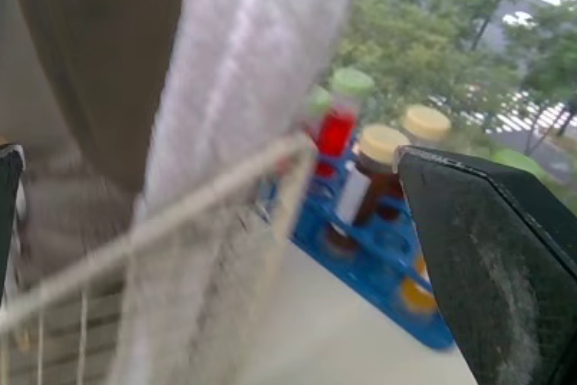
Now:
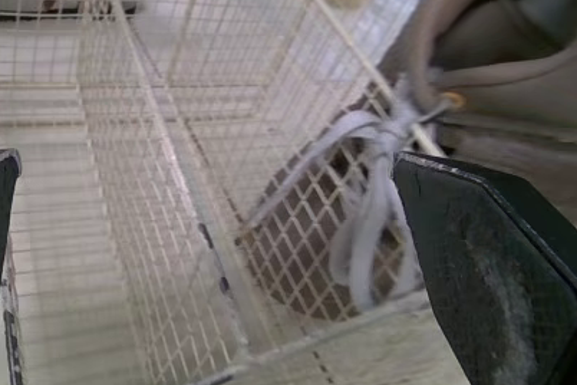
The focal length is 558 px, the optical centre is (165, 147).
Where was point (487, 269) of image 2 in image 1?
on the gripper
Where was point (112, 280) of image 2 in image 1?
out of view
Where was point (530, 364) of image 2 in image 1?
on the gripper
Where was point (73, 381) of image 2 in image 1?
out of view
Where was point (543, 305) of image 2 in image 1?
on the gripper
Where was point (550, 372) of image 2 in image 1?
on the gripper
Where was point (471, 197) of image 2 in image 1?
on the gripper
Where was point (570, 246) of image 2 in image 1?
on the gripper
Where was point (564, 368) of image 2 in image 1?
on the gripper
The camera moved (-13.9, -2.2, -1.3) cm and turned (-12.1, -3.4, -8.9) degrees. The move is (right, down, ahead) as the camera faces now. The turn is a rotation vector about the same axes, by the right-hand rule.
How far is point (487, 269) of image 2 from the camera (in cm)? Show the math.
Same point in image 1: it moves with the camera, so can't triangulate
Estimated depth ≈ 7.3 cm
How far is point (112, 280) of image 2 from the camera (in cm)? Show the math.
Same point in image 1: out of view, so can't triangulate
Estimated depth ≈ 30.6 cm
